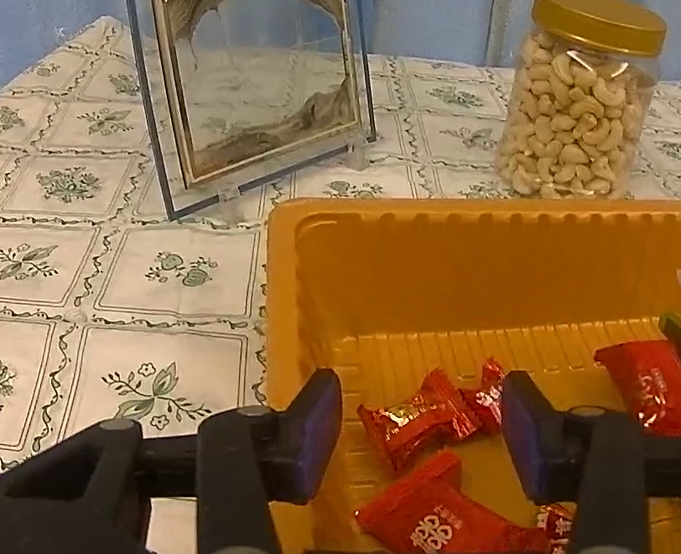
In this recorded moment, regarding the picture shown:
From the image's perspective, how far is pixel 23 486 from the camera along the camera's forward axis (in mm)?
80

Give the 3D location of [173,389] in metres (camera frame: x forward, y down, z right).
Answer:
(0.284, 0.052, -0.079)

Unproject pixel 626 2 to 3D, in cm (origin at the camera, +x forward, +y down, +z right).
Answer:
(38.2, -19.6, 20.1)

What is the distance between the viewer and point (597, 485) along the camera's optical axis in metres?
0.076

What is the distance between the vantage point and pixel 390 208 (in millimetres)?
286

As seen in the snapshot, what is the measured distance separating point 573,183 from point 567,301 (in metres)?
0.125

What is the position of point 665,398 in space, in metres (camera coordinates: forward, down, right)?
(0.247, 0.056, 0.142)

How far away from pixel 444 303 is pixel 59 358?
19.6cm

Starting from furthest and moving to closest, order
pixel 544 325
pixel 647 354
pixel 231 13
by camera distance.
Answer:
1. pixel 231 13
2. pixel 544 325
3. pixel 647 354

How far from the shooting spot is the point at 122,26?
605 millimetres

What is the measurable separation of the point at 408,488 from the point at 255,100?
25.4 cm

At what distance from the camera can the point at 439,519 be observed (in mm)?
214

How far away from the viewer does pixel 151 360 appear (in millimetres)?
294

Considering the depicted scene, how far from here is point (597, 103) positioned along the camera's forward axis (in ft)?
1.201

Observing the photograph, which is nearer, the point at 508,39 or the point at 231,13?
the point at 231,13

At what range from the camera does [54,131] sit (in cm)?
45.6

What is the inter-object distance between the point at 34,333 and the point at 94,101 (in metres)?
0.271

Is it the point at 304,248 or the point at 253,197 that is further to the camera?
the point at 253,197

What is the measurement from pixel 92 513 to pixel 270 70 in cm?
34.6

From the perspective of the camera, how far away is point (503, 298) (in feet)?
1.018

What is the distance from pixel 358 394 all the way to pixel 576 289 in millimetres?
127

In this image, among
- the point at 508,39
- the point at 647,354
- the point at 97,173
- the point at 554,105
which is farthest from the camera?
the point at 508,39

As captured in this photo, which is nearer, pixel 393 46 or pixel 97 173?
pixel 97 173
